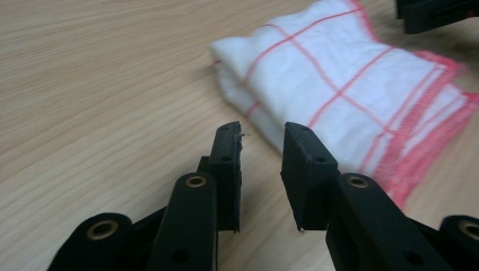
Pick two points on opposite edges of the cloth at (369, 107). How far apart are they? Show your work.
True span ≈ 13.8 cm
Endpoints: (252, 35), (439, 151)
Apparent span = √((439 - 252)² + (151 - 35)²) = 220 px
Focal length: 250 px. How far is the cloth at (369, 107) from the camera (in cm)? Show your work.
Distance = focal length · true span / apparent span = 250 · 13.8 / 220 = 15.7 cm
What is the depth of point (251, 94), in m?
0.143
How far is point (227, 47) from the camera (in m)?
0.145
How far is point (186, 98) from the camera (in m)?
0.156
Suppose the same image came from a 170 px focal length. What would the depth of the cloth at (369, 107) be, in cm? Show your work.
Distance = focal length · true span / apparent span = 170 · 13.8 / 220 = 10.7 cm
